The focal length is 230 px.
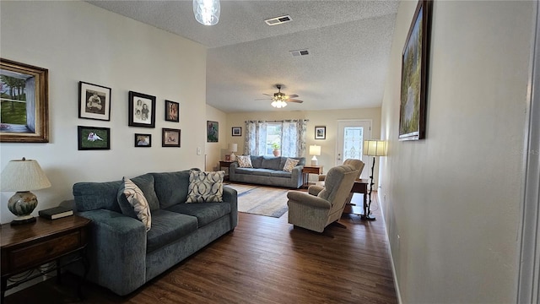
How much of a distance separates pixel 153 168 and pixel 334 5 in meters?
2.99

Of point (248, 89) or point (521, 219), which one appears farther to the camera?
point (248, 89)

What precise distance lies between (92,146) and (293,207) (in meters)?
2.63

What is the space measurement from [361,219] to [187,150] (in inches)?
123

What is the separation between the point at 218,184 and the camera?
3.21 meters

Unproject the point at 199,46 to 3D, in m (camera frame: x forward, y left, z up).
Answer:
(3.74, 1.14, 1.69)

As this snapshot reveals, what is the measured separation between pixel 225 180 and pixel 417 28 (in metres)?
6.78

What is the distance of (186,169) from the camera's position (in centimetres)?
372

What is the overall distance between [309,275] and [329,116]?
5668 millimetres

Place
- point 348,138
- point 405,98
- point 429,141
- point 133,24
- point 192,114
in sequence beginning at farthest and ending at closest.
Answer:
point 348,138
point 192,114
point 133,24
point 405,98
point 429,141

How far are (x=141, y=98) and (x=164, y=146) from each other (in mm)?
720

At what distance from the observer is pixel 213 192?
3154 mm

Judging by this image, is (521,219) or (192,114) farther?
(192,114)

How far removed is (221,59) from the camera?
4445 mm

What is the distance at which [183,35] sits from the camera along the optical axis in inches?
133

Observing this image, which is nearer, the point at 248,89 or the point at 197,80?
the point at 197,80

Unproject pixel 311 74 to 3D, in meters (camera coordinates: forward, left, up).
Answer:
(4.75, -0.85, 1.58)

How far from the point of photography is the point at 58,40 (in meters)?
2.18

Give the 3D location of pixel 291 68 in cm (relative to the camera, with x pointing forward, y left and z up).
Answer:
(452, -42, 162)

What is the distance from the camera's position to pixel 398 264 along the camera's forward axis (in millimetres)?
2033

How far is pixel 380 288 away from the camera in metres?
2.12

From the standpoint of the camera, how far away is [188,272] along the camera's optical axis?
91.1 inches

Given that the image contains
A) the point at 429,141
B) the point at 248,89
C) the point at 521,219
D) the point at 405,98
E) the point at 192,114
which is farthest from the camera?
the point at 248,89
